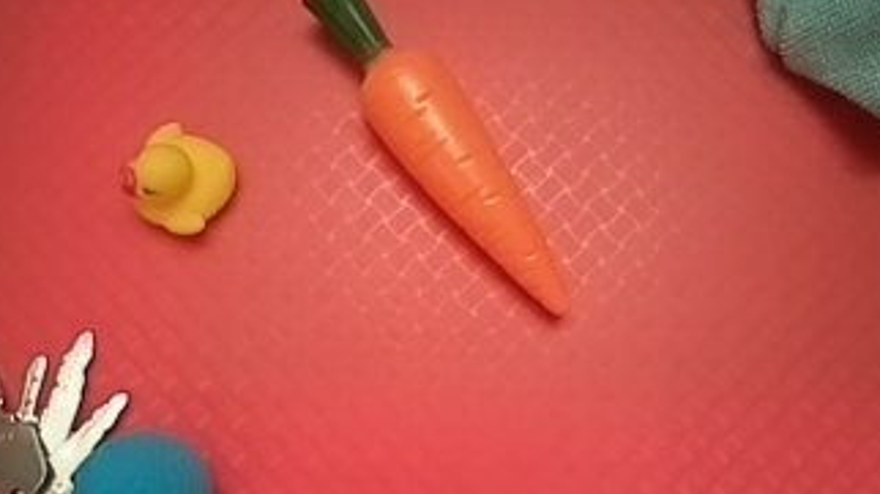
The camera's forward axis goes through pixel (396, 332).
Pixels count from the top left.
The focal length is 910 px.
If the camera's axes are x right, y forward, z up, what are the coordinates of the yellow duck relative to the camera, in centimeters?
(-6.6, 27.7, 4.8)
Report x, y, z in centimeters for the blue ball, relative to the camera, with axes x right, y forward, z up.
(-7.1, 25.5, -4.5)
